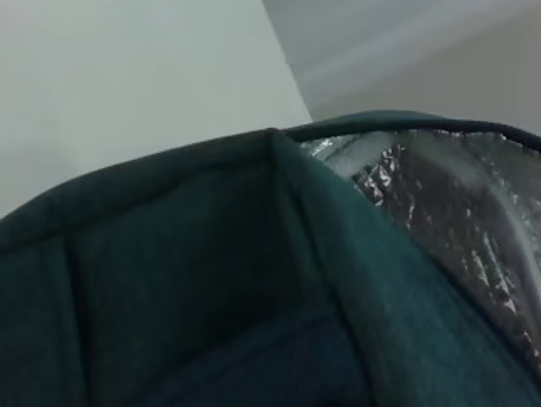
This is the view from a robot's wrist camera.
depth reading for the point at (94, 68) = 20 inches
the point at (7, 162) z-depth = 16 inches
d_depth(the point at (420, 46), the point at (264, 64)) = 24 inches
